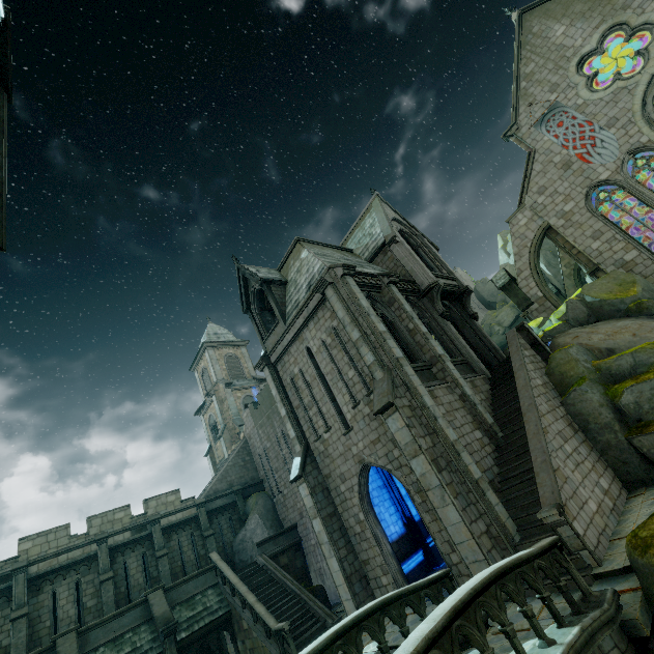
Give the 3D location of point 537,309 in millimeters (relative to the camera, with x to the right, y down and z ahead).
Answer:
(14344, -1203, 22726)

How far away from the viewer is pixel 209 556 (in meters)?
18.8

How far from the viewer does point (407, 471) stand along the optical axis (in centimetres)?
1237

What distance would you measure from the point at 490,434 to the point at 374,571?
289 inches

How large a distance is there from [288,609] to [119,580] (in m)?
10.1

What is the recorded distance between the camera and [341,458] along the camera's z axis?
49.1 ft

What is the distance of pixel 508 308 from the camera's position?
4424 centimetres

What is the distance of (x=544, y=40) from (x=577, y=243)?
46.3 feet

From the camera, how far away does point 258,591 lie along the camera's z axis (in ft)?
57.2

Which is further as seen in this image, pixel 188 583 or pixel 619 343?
pixel 188 583

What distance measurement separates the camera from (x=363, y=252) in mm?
23148

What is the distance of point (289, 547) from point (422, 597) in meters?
16.1

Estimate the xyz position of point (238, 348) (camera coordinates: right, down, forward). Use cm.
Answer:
(-1075, 265, 4027)

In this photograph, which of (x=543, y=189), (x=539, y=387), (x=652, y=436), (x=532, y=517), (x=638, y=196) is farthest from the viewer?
(x=543, y=189)

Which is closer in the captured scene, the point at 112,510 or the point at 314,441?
the point at 314,441

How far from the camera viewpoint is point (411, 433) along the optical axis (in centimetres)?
1098

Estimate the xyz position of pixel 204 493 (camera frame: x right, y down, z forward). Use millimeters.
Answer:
(-8846, 12043, 23833)

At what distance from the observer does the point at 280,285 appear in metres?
20.1

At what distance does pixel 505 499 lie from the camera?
1098 cm

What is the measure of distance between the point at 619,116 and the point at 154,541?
3785cm

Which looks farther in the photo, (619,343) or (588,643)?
(619,343)

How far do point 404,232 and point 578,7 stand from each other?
17311 millimetres

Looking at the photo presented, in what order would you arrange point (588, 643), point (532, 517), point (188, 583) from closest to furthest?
1. point (588, 643)
2. point (532, 517)
3. point (188, 583)
